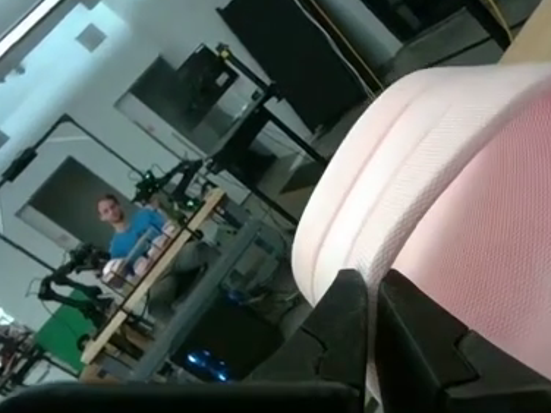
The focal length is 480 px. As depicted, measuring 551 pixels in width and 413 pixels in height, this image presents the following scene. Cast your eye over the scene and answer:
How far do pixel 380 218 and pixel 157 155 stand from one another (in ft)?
14.428

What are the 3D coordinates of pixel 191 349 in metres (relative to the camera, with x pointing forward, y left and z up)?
(2.771, 0.473, -0.818)

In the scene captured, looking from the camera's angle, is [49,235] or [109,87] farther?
[109,87]

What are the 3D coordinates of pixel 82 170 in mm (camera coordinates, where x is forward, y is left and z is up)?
(3943, 1515, 284)

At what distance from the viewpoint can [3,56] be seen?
3.356 m

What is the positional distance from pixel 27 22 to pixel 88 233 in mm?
1561

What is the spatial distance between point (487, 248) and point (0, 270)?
4.456 metres

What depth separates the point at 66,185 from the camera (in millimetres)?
3902

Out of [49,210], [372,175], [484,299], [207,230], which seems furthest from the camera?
[49,210]

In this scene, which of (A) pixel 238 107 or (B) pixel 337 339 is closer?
(B) pixel 337 339

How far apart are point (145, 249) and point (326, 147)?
2351mm

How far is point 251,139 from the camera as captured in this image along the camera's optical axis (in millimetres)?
3389

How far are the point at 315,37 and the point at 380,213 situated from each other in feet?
16.100

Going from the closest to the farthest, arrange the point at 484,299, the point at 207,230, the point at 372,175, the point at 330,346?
the point at 330,346 → the point at 372,175 → the point at 484,299 → the point at 207,230

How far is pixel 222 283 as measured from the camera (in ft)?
9.932

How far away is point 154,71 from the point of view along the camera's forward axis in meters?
4.697

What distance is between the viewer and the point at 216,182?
356.4 centimetres

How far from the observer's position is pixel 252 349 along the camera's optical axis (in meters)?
2.861

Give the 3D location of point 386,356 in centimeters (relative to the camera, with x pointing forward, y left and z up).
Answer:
(8.4, -2.0, -2.7)

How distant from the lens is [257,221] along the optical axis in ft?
10.417

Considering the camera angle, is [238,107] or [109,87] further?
[109,87]

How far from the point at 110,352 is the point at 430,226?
317.7 centimetres

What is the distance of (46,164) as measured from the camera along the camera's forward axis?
12.951 feet
